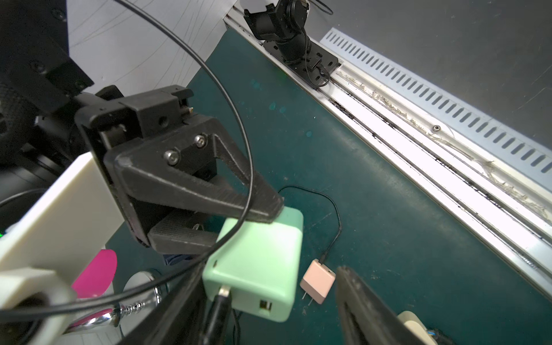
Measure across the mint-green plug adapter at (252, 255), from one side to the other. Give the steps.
Actual size ≈ 3.6 cm
Edges: (222, 246), (298, 269)
Size in pixels = √((298 − 222)² + (269 − 246)²) = 79 px
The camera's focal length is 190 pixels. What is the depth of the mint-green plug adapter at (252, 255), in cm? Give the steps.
Distance = focal length × actual size / size in pixels = 190 × 3.6 / 79 = 8.7 cm
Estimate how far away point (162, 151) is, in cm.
10.2
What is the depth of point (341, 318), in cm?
8.3
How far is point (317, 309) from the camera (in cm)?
31.4
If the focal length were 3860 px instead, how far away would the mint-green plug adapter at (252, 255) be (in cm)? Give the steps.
Distance = focal length × actual size / size in pixels = 3860 × 3.6 / 79 = 175.9 cm
